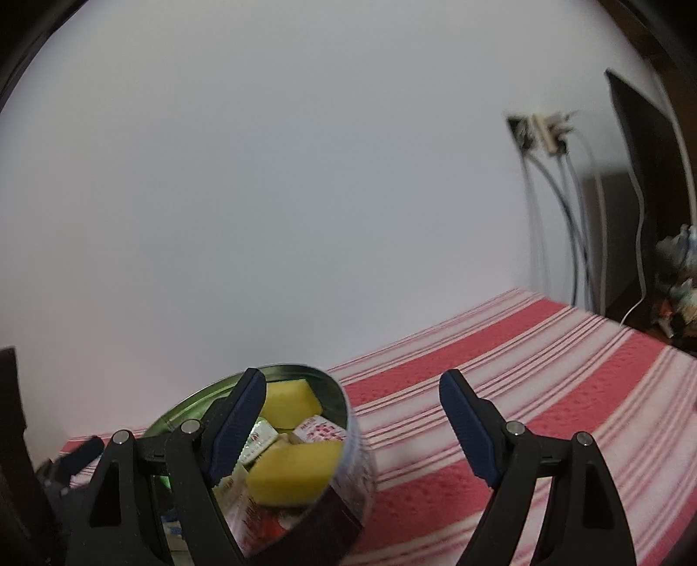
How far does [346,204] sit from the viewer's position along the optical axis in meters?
0.486

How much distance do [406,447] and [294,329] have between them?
327mm

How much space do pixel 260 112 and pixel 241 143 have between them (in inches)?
2.84

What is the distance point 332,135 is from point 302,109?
0.081 meters

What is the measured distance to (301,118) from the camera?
41.7cm

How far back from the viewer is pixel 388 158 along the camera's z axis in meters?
0.467

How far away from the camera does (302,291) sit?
0.519 meters

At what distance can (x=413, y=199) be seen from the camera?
19.81 inches

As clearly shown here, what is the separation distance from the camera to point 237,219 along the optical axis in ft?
1.501

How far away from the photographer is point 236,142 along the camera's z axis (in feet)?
1.340

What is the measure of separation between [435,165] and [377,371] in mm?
433

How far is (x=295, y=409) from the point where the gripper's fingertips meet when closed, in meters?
0.093

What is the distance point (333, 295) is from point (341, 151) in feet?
0.930

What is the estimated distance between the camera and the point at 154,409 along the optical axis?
1.717ft

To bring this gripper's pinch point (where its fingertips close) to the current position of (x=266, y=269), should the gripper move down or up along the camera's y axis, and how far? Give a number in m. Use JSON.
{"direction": "up", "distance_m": 0.081}

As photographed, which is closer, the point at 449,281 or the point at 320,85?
the point at 320,85

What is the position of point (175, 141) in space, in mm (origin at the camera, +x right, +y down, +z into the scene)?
(-345, -301, 380)

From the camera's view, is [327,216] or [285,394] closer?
[285,394]

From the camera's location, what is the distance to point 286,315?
1.726ft

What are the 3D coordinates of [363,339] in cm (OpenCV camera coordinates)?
(2.9, 10.1, 56.6)

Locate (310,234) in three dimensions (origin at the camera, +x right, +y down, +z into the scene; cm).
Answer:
(-7.3, -11.1, 49.2)

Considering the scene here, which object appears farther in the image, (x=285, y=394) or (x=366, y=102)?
(x=366, y=102)

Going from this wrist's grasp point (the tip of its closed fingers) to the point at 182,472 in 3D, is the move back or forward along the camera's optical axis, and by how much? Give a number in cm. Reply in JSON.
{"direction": "back", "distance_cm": 7.7}

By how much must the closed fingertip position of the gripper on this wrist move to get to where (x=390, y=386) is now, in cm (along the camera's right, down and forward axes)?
(7.0, 12.6, 31.2)

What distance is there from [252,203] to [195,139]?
187mm
